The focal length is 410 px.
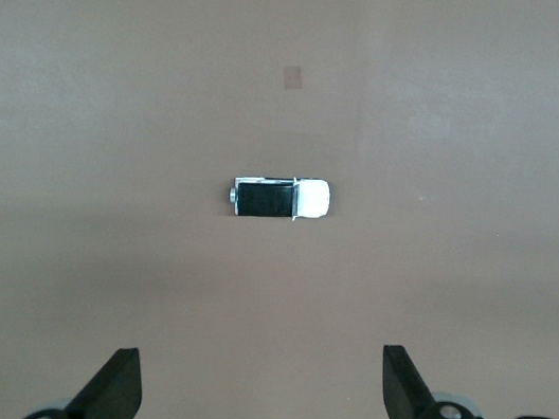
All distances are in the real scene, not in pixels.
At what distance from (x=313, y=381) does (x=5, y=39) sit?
632 mm

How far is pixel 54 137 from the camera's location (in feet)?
1.813

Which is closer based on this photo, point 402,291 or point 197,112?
point 197,112

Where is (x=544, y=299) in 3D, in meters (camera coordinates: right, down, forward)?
(0.396, 0.135, 0.601)

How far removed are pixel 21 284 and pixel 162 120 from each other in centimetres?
30.4

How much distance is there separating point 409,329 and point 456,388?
0.408ft

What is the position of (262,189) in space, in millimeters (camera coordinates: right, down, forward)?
(-22, -25, 525)

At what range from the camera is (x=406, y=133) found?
56.1cm

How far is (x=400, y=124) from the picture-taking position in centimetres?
55.9

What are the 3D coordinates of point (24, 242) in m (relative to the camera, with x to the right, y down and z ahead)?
(-0.352, 0.046, 0.573)

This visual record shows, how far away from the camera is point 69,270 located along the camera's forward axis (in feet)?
1.903

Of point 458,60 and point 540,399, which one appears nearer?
point 458,60

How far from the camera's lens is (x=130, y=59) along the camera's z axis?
539 mm

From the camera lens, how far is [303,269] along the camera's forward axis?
1.929 feet

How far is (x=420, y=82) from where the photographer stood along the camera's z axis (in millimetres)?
550

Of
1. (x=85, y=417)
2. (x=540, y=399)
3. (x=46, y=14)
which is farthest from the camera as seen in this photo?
(x=540, y=399)

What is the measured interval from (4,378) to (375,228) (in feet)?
1.881

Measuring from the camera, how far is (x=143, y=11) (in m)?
0.530

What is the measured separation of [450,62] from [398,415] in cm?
53.2

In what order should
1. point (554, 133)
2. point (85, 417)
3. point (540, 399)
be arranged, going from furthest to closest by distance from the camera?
point (540, 399)
point (554, 133)
point (85, 417)

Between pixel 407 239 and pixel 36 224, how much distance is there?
0.517 metres

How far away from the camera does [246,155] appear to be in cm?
56.2

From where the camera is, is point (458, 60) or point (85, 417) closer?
point (85, 417)
